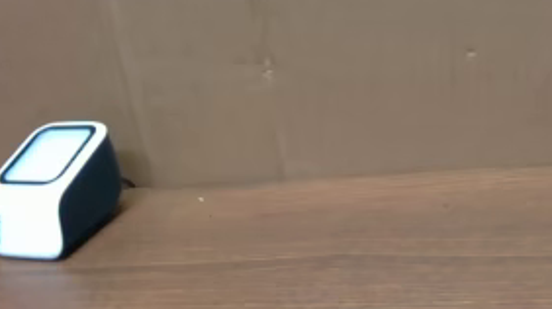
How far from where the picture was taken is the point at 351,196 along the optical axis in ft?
1.955

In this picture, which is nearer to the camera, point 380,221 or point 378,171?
point 380,221

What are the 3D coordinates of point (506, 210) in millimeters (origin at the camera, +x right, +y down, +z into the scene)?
(195, 47, 520)

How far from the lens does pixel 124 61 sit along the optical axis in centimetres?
66.0

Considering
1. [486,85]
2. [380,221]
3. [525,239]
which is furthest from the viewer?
[486,85]

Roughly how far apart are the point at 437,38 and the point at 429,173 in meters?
0.131

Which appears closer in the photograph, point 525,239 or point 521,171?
point 525,239

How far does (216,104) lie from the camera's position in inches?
25.67

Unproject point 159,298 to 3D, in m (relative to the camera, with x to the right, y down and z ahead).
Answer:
(-0.087, 0.110, 0.486)

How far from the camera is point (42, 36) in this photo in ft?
2.210

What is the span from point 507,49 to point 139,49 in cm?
35.3

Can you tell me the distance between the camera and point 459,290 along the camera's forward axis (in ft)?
1.392

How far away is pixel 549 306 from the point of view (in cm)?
39.0

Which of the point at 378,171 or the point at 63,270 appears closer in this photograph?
the point at 63,270

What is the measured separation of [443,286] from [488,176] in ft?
0.607

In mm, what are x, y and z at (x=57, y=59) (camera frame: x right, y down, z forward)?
(-221, -96, 679)

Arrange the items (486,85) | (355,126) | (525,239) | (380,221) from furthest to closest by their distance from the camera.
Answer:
(355,126) > (486,85) > (380,221) > (525,239)

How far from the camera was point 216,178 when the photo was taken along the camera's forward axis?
68.3cm

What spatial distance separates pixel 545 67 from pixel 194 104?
13.36 inches

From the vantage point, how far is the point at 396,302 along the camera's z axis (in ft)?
1.396

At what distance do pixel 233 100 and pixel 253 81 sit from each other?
30 mm

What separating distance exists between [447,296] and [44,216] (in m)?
0.346

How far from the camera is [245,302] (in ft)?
1.506
